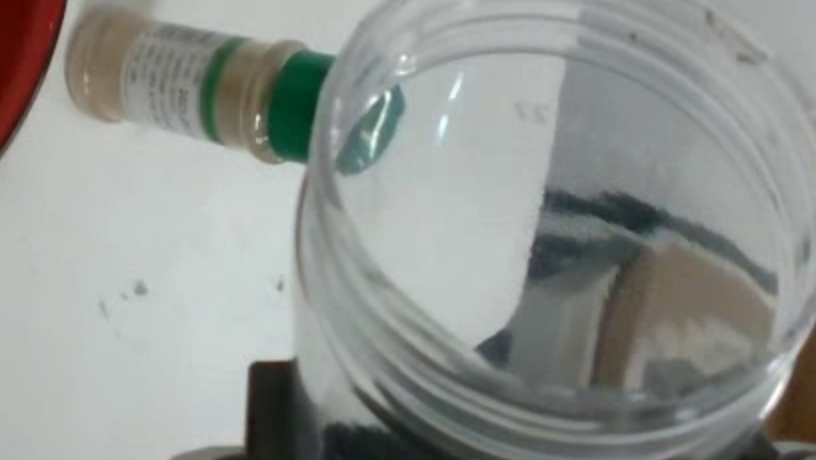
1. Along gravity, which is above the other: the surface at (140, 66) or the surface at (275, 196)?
the surface at (140, 66)
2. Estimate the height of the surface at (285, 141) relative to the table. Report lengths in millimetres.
~84 mm
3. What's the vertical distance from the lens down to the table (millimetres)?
~273 mm
